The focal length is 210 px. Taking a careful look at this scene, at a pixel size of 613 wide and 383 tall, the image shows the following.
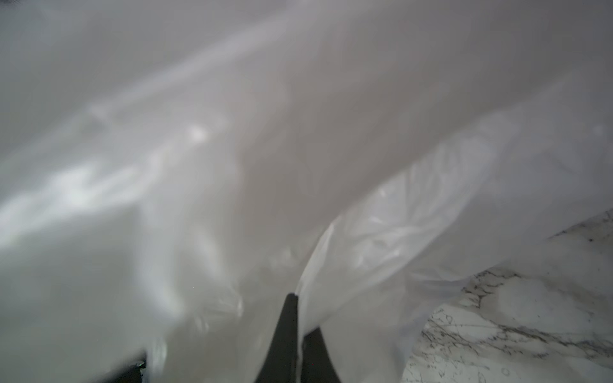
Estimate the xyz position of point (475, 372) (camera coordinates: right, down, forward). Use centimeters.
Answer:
(13.5, 13.3, 16.3)

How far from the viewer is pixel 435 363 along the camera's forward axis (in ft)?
0.54

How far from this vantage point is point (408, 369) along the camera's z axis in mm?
165

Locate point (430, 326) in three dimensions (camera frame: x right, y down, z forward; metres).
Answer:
(0.106, 0.106, 0.172)

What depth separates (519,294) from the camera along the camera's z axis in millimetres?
167

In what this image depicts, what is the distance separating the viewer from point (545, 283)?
0.527ft

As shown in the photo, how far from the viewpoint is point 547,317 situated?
0.519ft

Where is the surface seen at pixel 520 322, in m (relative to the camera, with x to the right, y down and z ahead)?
(0.171, 0.099, 0.165)

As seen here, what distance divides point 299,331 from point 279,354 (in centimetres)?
1.2

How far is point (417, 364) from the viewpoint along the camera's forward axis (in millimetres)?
167

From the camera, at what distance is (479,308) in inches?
6.86

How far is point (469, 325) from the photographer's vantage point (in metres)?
0.17

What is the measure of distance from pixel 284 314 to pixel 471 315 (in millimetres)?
182

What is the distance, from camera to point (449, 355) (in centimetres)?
16.7
